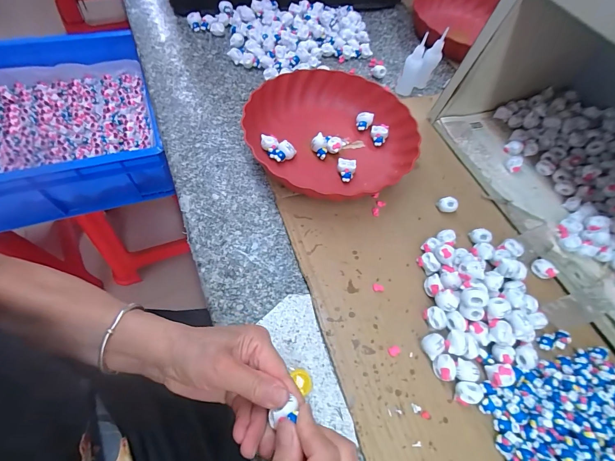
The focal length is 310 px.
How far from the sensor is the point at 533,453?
0.989ft

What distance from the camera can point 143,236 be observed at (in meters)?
1.328

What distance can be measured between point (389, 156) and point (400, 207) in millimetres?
83

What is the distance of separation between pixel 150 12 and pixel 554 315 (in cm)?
85.0

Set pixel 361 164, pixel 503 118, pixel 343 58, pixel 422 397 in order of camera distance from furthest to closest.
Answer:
pixel 343 58 → pixel 503 118 → pixel 361 164 → pixel 422 397

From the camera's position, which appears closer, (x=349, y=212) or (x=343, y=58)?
(x=349, y=212)

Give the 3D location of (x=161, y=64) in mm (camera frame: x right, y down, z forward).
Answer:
(-260, -298, 557)

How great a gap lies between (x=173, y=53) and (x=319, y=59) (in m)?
0.271

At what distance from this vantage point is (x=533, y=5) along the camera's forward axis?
363 millimetres

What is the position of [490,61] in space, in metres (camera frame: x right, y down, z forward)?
(0.254, -0.234, 0.432)

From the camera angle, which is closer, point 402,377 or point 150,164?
point 402,377

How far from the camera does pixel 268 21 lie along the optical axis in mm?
613

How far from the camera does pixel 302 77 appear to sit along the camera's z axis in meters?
0.504

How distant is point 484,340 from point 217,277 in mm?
313

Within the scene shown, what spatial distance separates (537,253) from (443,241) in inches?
5.35

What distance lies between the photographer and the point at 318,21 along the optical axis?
613 millimetres

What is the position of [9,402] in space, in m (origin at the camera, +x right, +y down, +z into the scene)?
(-0.169, 0.097, 0.176)

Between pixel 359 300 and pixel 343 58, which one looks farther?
pixel 343 58

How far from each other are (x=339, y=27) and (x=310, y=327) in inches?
23.11

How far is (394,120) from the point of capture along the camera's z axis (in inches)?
18.96

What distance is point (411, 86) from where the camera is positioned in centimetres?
58.6

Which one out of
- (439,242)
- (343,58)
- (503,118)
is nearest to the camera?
(439,242)

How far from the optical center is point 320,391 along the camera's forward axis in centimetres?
31.8
